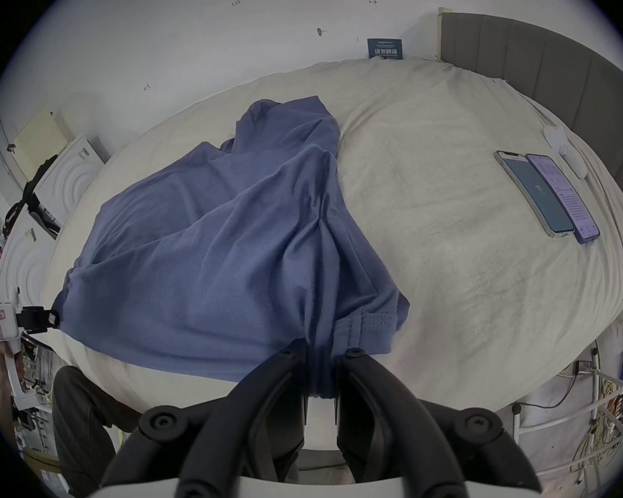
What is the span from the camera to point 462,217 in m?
0.154

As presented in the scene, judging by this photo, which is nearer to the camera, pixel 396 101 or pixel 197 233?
pixel 197 233

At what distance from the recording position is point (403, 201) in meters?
0.176

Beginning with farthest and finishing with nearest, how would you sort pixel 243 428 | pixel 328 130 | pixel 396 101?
pixel 396 101 > pixel 328 130 > pixel 243 428

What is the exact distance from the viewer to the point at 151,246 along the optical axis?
0.206 meters

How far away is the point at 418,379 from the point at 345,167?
0.686 ft

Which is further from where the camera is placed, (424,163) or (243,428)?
(424,163)

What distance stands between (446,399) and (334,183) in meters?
0.198

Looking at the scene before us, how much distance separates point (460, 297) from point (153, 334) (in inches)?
10.82

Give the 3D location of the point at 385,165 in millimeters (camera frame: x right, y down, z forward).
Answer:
(80, -92, 206)

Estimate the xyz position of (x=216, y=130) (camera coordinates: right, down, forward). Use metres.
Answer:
(-0.203, -0.249, 0.365)

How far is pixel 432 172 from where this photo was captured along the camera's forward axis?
0.190 m

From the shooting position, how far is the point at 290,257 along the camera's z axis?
153 mm

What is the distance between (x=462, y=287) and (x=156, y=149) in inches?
28.42

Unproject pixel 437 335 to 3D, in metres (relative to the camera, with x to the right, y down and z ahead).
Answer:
(0.084, 0.058, 0.113)

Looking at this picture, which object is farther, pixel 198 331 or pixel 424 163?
pixel 424 163

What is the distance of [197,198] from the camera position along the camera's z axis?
24.1 cm

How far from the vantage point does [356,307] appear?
12.6 cm

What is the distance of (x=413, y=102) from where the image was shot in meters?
0.273

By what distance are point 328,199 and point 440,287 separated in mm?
118

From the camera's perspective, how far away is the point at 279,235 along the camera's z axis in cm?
16.5

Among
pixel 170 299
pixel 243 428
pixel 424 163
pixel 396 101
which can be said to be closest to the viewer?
pixel 243 428

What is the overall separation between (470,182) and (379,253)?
5.60 inches
